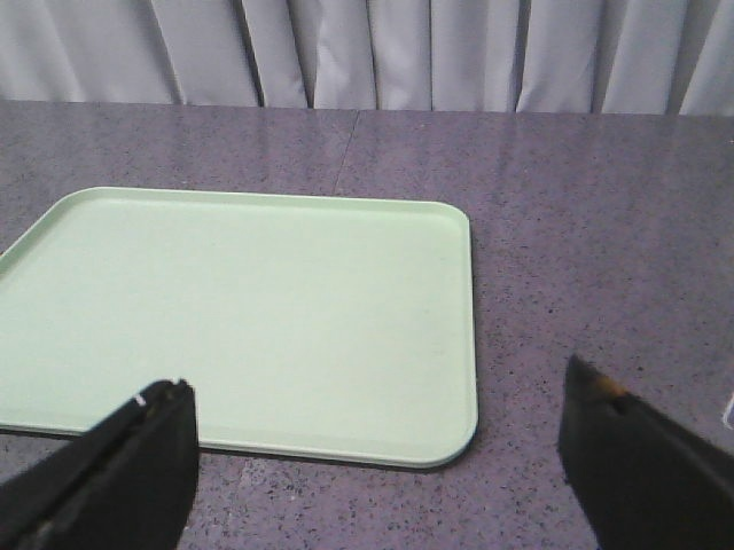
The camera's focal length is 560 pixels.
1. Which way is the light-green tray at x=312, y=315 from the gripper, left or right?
left
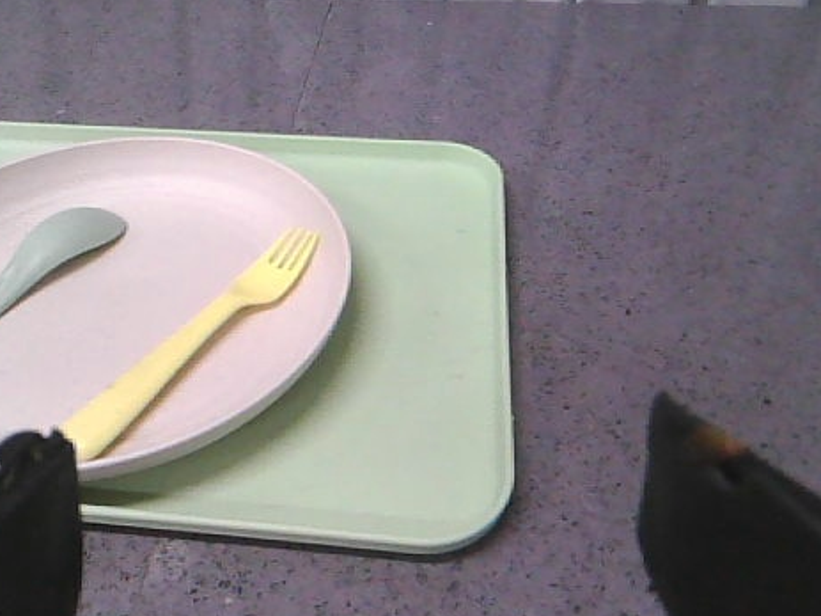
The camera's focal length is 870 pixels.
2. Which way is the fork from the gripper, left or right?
left
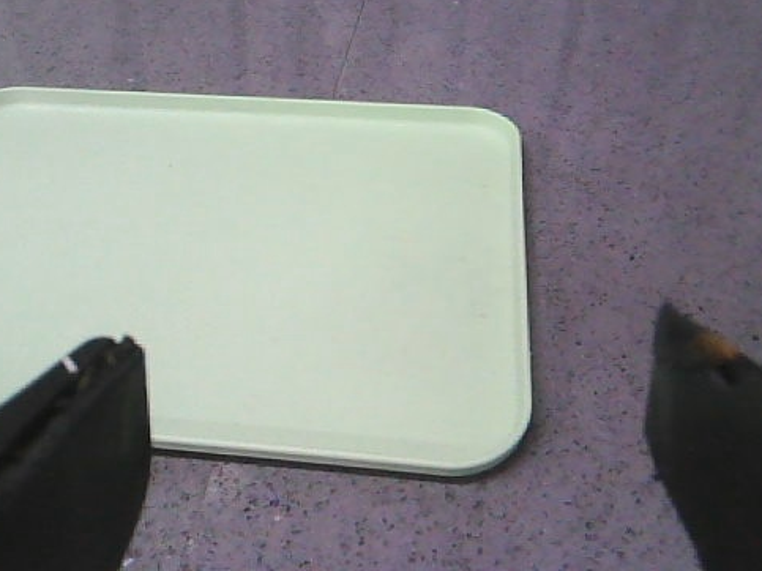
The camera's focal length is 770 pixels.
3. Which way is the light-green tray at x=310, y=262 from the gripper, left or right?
left
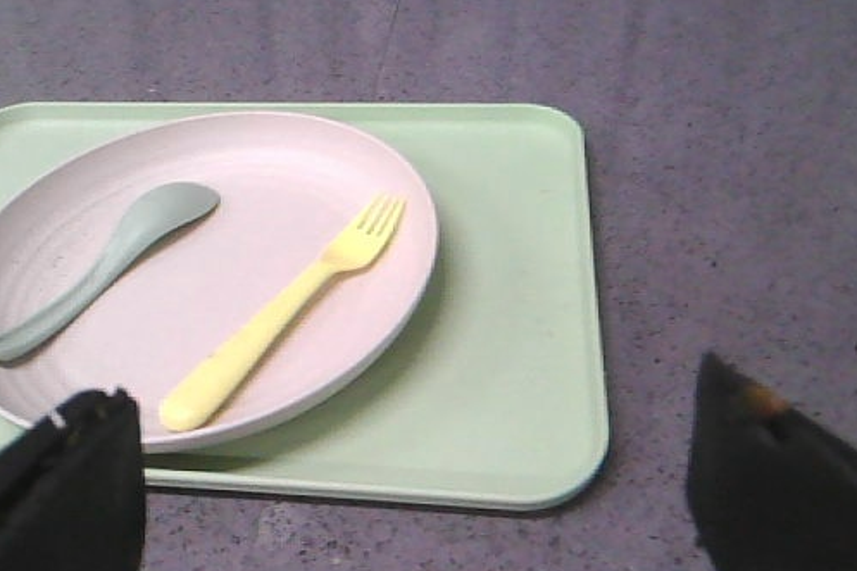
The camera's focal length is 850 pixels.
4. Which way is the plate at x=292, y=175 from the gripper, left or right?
left
